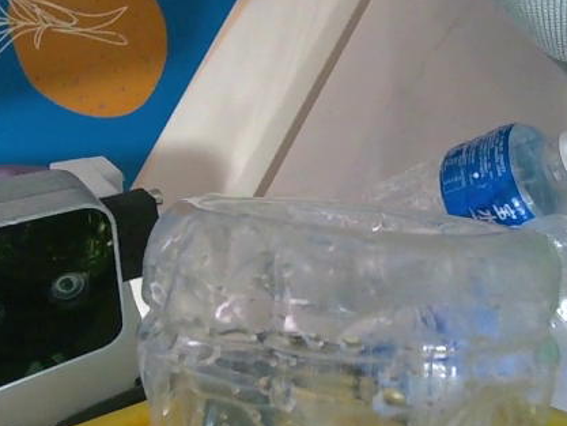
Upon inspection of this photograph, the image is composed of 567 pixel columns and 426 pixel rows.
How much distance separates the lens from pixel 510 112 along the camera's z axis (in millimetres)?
374

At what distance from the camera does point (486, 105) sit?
0.399 m

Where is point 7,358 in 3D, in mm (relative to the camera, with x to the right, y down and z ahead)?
(-66, 35, 134)

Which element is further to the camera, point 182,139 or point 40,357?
point 182,139

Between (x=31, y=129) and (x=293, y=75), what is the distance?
0.312m

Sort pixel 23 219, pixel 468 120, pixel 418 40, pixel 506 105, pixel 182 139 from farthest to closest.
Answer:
pixel 182 139 > pixel 418 40 > pixel 468 120 > pixel 506 105 > pixel 23 219

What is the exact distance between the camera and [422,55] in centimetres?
50.9

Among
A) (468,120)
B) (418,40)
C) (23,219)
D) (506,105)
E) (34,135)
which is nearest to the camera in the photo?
(23,219)

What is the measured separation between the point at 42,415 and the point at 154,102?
1.735ft

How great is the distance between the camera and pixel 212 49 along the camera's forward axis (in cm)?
65.5

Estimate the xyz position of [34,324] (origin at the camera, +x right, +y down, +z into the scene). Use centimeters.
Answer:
(-5.9, 2.7, 13.3)

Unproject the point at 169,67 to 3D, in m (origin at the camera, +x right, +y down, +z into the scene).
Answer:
(-0.130, -0.167, 0.638)

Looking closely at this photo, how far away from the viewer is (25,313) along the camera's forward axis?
0.430ft

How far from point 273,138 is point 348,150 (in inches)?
7.45

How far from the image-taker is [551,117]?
0.340 metres

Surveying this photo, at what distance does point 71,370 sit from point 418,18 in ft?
1.685

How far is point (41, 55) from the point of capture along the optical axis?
1.913ft

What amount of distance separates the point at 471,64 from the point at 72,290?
15.56 inches

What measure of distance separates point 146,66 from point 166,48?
0.031 metres

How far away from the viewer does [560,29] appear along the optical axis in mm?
270

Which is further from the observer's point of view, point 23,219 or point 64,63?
point 64,63

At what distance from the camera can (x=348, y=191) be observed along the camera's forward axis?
1.645 feet

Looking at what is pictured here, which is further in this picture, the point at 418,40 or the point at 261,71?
the point at 261,71
